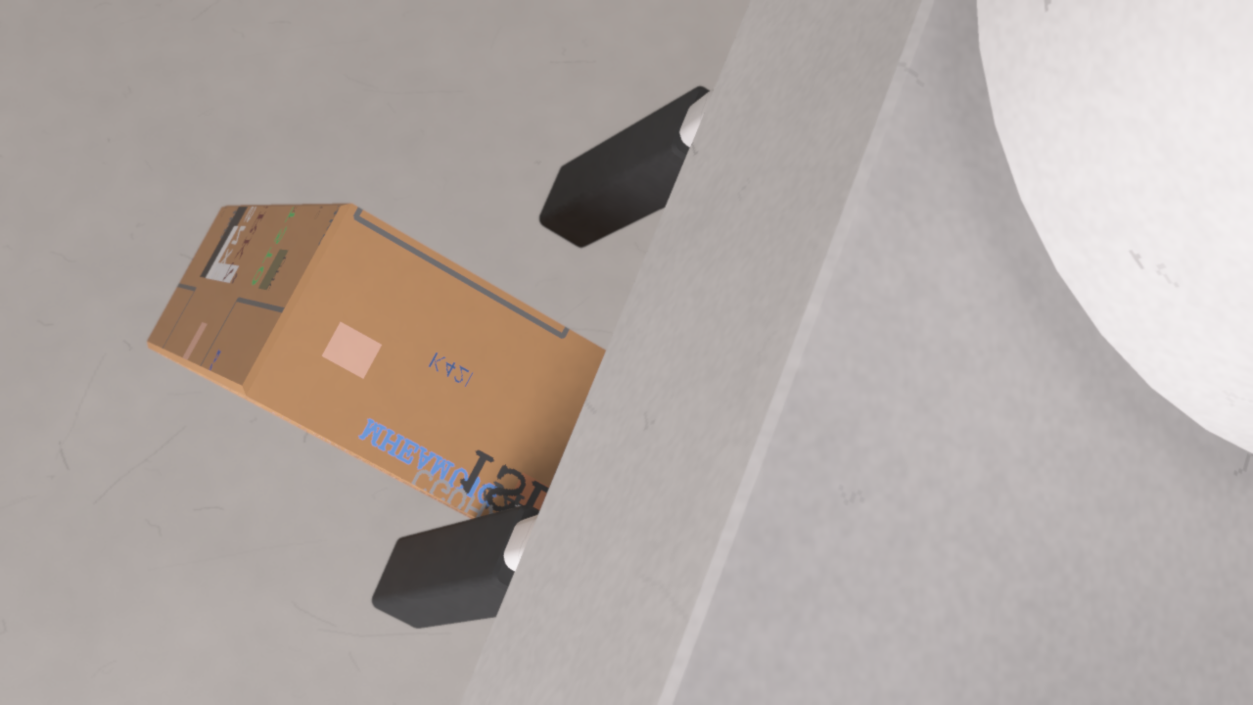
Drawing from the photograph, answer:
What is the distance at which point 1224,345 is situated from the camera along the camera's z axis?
0.411 feet

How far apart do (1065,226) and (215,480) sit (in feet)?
2.090

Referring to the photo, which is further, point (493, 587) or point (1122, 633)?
point (493, 587)

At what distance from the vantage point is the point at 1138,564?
0.134 meters

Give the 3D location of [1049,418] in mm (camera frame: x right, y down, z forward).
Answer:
(28, 4, 132)

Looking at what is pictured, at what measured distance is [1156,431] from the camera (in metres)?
0.136

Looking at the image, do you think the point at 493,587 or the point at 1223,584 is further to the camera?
the point at 493,587

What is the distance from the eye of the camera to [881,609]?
12.4 cm

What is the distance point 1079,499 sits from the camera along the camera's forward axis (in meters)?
0.132

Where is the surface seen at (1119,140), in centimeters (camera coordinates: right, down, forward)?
(3.0, -1.3, 12.2)

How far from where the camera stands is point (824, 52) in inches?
5.69

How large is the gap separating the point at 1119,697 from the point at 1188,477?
16 millimetres

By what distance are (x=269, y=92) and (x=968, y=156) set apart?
81.4 centimetres

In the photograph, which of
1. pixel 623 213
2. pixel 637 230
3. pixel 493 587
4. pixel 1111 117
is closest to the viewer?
pixel 1111 117

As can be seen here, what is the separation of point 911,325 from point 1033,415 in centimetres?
1.1

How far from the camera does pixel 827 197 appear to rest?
131 mm

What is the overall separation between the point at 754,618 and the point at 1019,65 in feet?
0.127

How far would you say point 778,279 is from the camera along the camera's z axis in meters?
0.132

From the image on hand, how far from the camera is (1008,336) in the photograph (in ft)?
0.433

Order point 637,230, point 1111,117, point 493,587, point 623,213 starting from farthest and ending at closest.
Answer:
point 637,230, point 623,213, point 493,587, point 1111,117

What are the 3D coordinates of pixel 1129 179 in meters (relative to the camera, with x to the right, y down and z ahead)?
(0.030, -0.010, 0.122)

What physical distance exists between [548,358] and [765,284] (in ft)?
0.364
